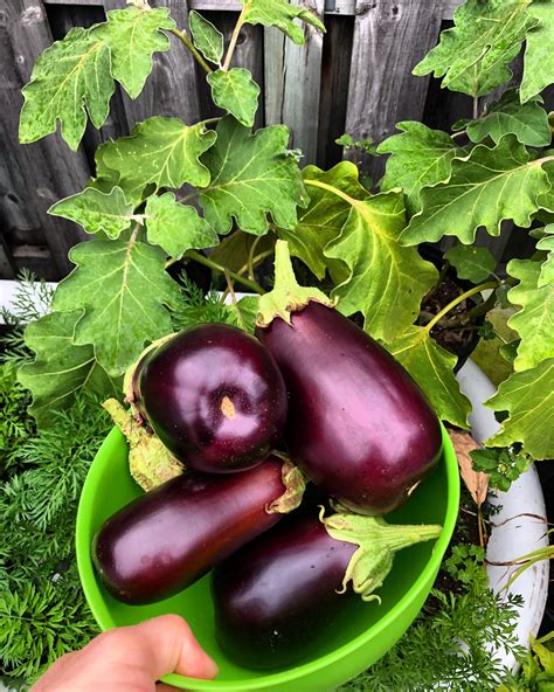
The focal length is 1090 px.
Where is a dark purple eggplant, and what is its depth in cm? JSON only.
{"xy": [345, 400], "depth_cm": 69.1}
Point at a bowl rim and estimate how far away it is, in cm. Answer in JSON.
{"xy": [299, 669], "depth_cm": 65.8}
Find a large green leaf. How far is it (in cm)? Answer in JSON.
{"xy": [380, 267], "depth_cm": 90.7}
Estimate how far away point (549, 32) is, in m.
0.75
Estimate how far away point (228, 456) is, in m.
0.67
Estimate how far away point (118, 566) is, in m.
0.69
